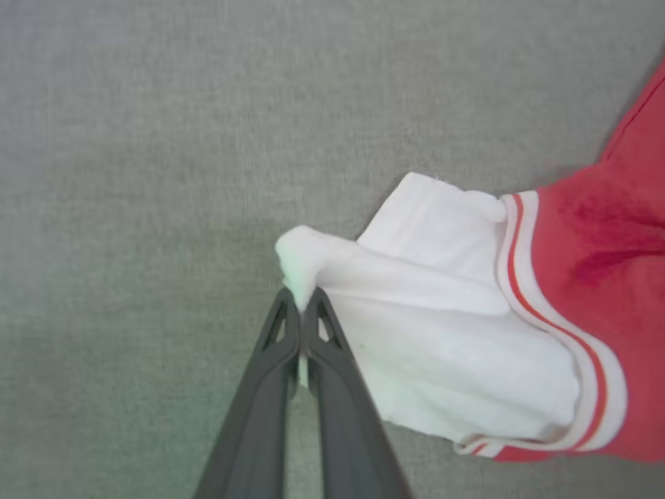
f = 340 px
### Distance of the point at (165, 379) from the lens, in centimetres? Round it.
About 13cm

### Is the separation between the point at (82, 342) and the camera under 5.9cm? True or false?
False

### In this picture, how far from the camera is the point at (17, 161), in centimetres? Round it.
About 14cm

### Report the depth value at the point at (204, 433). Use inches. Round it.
About 5in

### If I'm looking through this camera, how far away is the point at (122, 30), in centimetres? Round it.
About 16cm

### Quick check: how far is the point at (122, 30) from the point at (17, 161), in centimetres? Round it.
About 8cm

